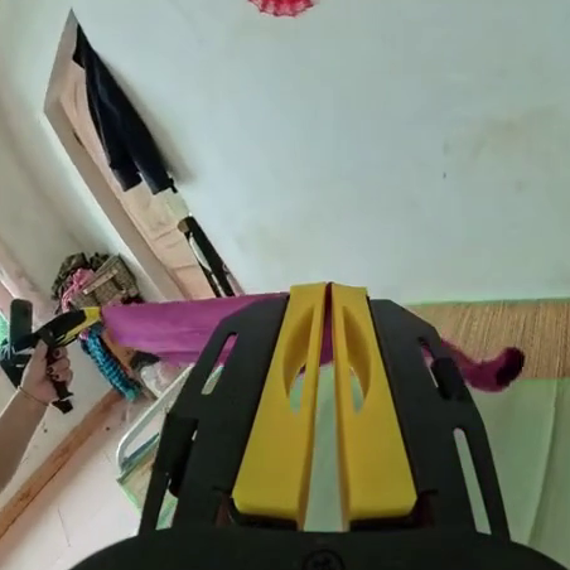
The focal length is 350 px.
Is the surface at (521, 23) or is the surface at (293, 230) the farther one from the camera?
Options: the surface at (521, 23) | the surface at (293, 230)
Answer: the surface at (293, 230)
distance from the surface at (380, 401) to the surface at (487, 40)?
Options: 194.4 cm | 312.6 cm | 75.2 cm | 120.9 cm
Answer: 75.2 cm
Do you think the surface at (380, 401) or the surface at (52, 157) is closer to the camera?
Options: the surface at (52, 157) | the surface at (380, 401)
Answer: the surface at (380, 401)
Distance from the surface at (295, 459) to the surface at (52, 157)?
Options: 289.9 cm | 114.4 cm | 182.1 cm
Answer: 289.9 cm
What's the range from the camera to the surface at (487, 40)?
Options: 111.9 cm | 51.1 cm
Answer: 51.1 cm
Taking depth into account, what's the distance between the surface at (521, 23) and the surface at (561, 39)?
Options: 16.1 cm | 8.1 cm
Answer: 8.1 cm
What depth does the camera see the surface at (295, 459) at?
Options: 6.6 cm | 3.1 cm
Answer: 6.6 cm
